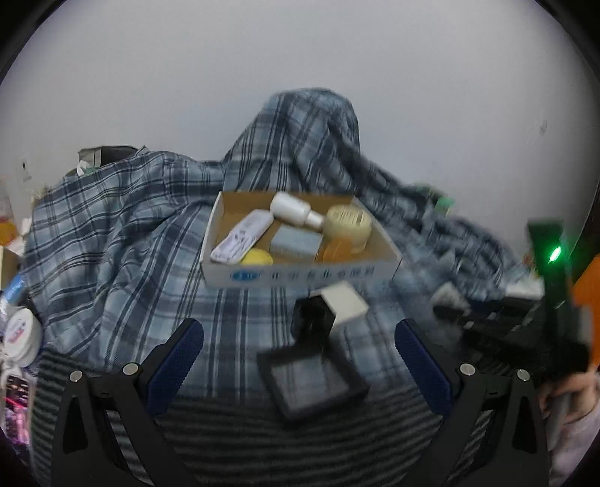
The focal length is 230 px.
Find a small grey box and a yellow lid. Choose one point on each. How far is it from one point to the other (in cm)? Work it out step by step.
Small grey box: at (292, 242), depth ≈ 30.8 cm
Yellow lid: at (348, 222), depth ≈ 31.6 cm
Offset across the image ≈ 8.3 cm
Depth offset = 31.6 - 30.8 = 0.8 cm
Straight-line distance = sqrt(offset across the image^2 + depth offset^2) = sqrt(8.3^2 + 0.8^2) = 8.3 cm
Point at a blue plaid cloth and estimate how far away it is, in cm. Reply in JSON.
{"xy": [113, 272], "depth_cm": 20.9}
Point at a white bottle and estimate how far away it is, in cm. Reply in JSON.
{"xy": [288, 208], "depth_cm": 35.9}
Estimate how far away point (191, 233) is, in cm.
30.3
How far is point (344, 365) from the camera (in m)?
0.17
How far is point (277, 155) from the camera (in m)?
0.38
